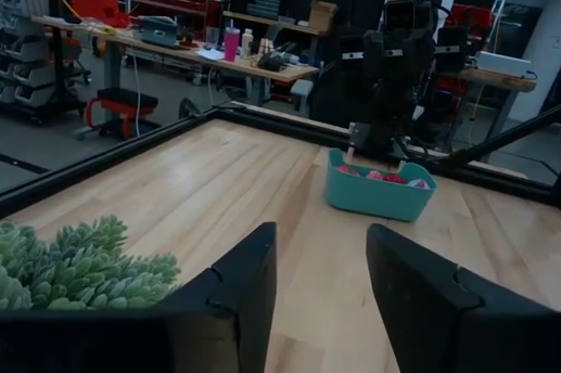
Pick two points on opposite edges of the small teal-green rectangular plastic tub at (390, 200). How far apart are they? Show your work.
Actual span ~ 14.5 cm
Opposite edges: (326, 176), (431, 196)
Apparent span = sqrt((431 - 326)**2 + (196 - 176)**2) = 107 px
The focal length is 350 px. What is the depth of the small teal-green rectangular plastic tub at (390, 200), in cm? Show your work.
Depth = focal length * actual span / apparent span = 350 * 14.5 / 107 = 47.4 cm
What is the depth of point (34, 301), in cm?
12.4
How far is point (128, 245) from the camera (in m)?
0.351
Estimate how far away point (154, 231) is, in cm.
37.9
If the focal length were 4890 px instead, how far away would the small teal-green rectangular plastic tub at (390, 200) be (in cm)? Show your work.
Depth = focal length * actual span / apparent span = 4890 * 14.5 / 107 = 662.7 cm
